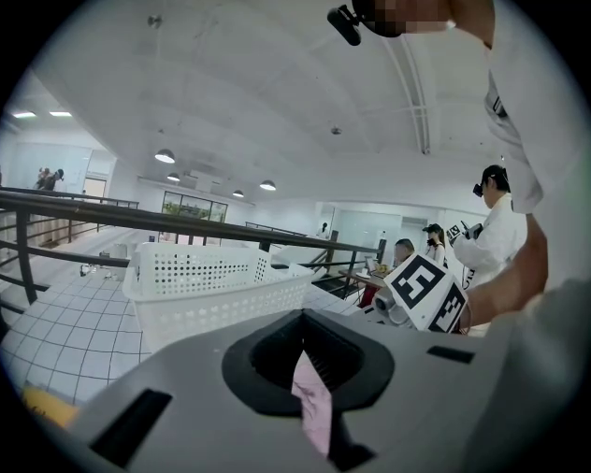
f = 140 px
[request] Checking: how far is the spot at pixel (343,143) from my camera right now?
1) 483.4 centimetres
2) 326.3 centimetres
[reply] 2) 326.3 centimetres
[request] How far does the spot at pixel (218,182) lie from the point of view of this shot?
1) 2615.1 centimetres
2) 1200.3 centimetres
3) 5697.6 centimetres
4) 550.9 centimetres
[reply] 4) 550.9 centimetres
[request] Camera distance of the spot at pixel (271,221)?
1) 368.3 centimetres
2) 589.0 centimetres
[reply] 2) 589.0 centimetres
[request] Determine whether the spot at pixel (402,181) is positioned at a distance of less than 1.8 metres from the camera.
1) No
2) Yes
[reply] 1) No
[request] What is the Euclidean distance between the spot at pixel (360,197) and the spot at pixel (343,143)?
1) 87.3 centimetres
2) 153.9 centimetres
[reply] 2) 153.9 centimetres
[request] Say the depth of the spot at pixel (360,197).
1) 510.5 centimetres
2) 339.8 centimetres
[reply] 2) 339.8 centimetres
